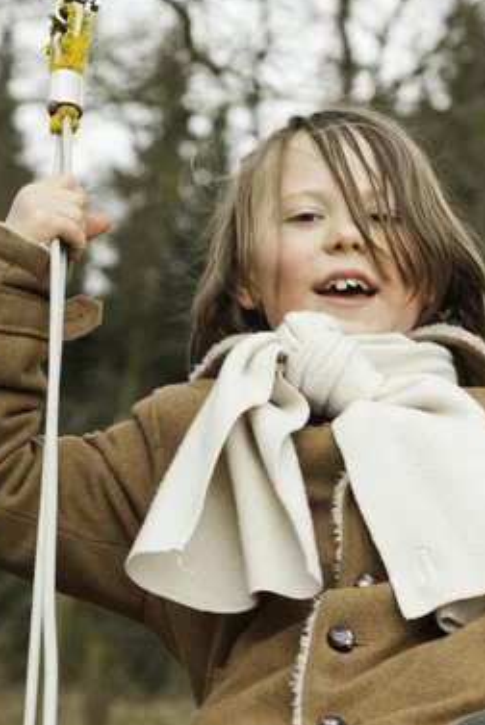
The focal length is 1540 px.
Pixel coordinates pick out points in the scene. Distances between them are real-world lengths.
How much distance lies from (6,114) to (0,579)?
2.58 m

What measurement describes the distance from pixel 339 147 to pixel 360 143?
5 cm

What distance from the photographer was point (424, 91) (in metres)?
6.17

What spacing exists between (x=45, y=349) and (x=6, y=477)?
0.16m

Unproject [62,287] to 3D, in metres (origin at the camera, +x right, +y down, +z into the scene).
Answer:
(-0.20, -0.08, 1.71)

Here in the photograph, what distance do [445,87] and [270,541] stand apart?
16.4 ft

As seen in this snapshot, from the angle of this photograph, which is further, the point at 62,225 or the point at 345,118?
the point at 345,118

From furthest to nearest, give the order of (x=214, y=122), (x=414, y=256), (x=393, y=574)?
(x=214, y=122) → (x=414, y=256) → (x=393, y=574)

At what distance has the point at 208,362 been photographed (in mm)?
2054

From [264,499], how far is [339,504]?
0.29 feet

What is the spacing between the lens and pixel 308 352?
1.85 m

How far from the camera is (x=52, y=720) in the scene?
1.42m

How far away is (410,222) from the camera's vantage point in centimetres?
207

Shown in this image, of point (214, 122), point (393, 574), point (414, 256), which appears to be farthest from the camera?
point (214, 122)

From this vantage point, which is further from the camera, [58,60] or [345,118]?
[345,118]

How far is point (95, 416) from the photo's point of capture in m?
8.93

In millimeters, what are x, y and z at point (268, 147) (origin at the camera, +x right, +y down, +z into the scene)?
(37, -309, 2206)

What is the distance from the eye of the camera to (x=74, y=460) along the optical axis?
190 centimetres

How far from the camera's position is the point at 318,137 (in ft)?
7.05

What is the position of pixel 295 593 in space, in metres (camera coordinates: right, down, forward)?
(0.06, 0.25, 1.70)

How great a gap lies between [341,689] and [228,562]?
0.78 feet

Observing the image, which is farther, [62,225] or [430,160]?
[430,160]

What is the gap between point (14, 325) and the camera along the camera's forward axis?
6.11 ft
